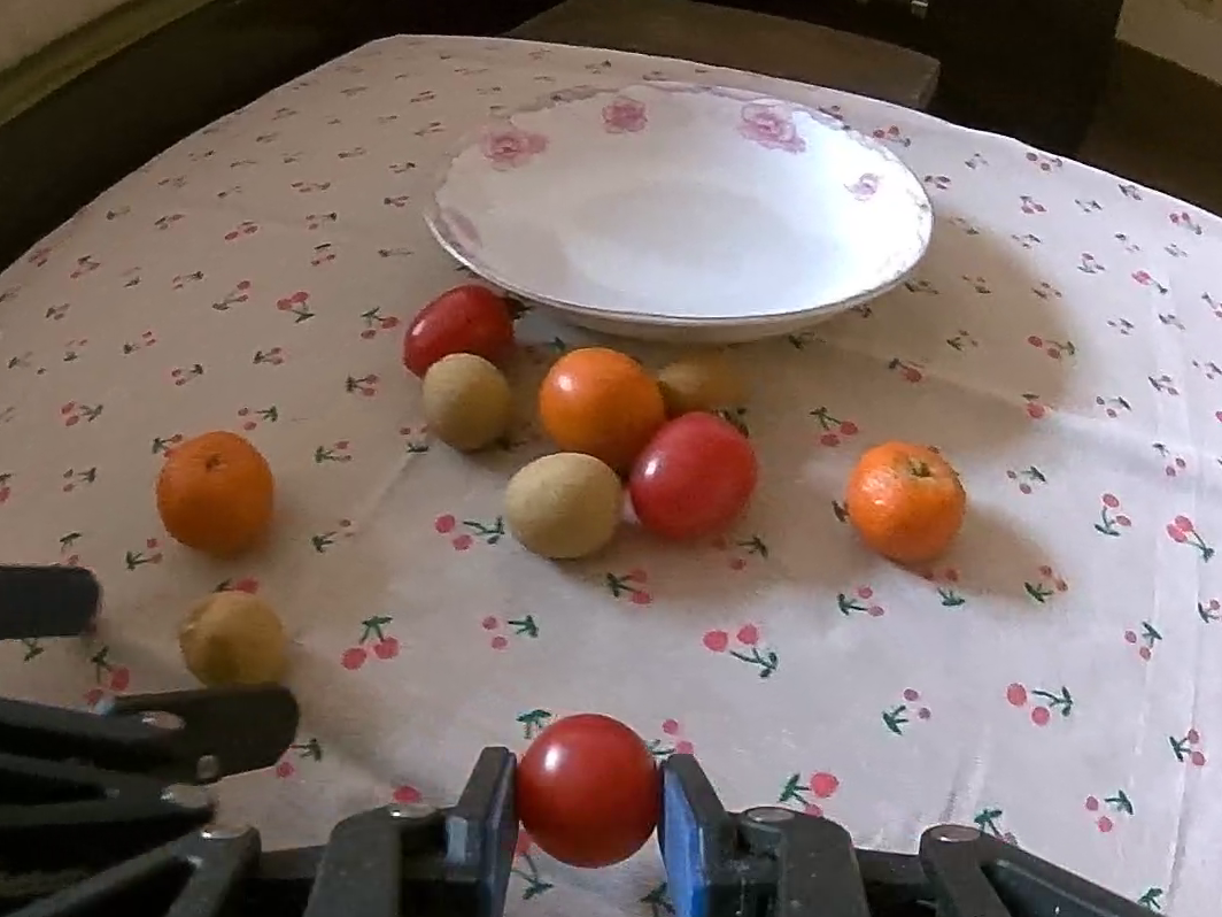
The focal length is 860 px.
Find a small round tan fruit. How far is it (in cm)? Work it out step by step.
Pixel: (564, 498)
Endpoints: (504, 505), (620, 505)
Size in the image = 620 - 504 = 116 px
Actual size: about 3.0 cm
Depth = focal length * actual size / size in the image = 860 * 3.0 / 116 = 22.2 cm
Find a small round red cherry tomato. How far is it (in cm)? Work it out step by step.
Pixel: (589, 788)
Endpoints: (536, 739), (641, 844)
Size in the image = sqrt((641 - 536)^2 + (844 - 739)^2) = 148 px
Actual size: about 2.5 cm
Depth = focal length * actual size / size in the image = 860 * 2.5 / 148 = 14.5 cm
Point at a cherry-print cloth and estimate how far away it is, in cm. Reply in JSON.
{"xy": [1145, 675], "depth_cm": 19.9}
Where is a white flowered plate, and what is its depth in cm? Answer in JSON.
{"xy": [660, 207], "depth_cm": 32.1}
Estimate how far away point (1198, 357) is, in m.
0.274
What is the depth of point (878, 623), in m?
0.215
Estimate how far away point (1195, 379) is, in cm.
26.7
